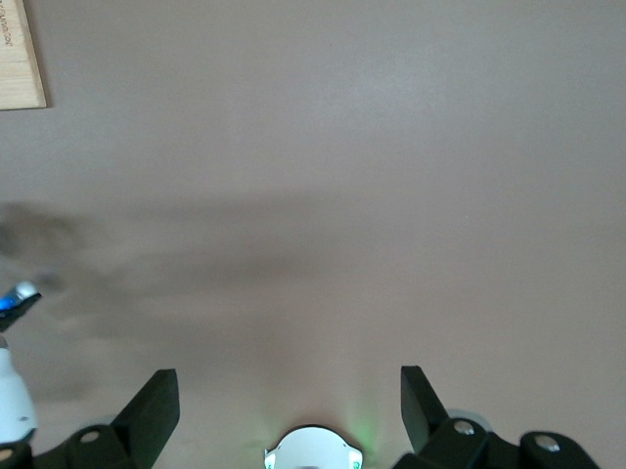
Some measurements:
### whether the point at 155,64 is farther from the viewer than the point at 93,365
No

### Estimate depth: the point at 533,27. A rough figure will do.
Approx. 53 centimetres

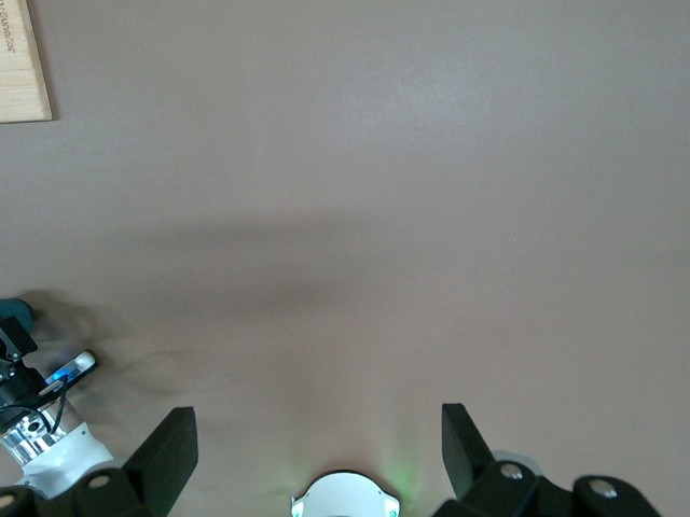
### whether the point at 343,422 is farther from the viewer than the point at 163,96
Yes

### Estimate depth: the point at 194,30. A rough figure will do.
Approx. 55 centimetres

